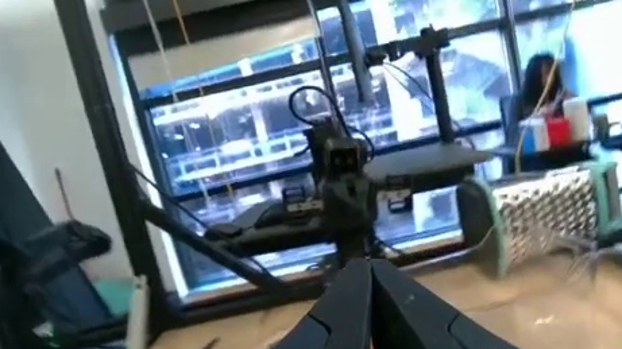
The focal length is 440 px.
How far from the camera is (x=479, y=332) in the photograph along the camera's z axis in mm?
65

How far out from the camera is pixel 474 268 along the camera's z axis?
0.722 m

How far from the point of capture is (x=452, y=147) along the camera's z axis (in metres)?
1.288

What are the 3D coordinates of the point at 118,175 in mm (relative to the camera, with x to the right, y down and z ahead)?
(-323, 3, 749)

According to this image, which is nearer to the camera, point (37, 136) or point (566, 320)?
point (566, 320)

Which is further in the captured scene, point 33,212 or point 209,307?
point 33,212

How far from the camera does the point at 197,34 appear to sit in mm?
3712

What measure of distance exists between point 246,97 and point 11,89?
1.821 m

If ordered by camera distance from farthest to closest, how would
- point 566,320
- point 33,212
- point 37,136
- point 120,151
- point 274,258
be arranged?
point 37,136 → point 33,212 → point 274,258 → point 120,151 → point 566,320

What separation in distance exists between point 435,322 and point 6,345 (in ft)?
3.183

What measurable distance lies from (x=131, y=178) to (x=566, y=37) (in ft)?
12.991

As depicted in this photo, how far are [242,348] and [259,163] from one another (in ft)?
10.550

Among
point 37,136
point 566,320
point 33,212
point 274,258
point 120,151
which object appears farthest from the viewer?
point 37,136

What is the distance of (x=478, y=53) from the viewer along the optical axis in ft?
11.978

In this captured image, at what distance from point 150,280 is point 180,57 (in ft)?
10.781

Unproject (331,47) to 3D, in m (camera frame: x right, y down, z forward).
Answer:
(0.174, -1.052, 3.701)

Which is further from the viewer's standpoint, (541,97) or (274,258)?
(541,97)

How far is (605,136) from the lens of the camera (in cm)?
228.9

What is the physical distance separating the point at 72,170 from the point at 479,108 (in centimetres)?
341.9

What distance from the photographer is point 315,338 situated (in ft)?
0.210

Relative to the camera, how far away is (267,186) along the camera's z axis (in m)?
3.836

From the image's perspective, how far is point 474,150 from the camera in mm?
1130

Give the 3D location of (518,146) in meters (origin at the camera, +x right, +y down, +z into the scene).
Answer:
(1.108, -0.151, 2.285)
